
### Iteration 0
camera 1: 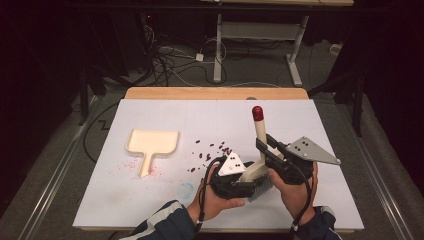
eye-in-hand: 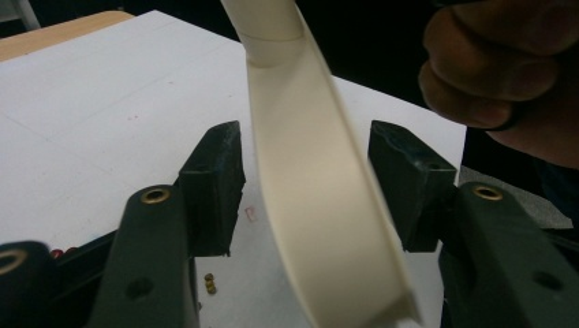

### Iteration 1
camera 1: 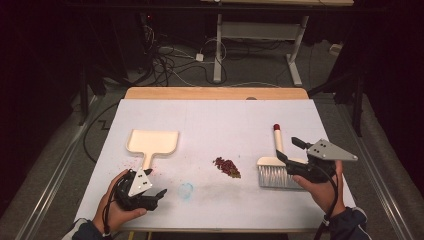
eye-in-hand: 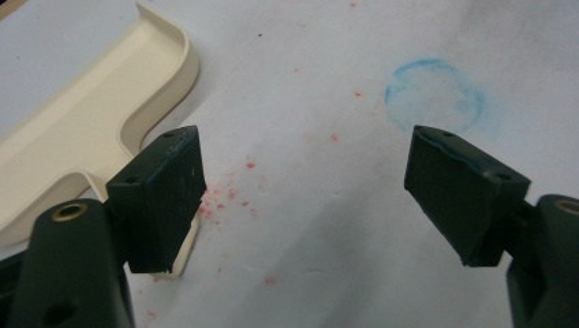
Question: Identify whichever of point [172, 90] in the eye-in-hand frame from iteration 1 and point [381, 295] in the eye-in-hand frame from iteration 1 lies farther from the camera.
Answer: point [172, 90] in the eye-in-hand frame from iteration 1

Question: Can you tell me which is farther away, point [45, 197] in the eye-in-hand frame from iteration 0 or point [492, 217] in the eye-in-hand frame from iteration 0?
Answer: point [45, 197] in the eye-in-hand frame from iteration 0

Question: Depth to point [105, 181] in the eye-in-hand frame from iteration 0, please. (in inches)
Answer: 9.4 inches

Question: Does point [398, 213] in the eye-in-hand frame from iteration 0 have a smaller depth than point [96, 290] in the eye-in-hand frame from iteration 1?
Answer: no

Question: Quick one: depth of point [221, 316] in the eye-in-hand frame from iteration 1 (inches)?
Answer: 5.0 inches

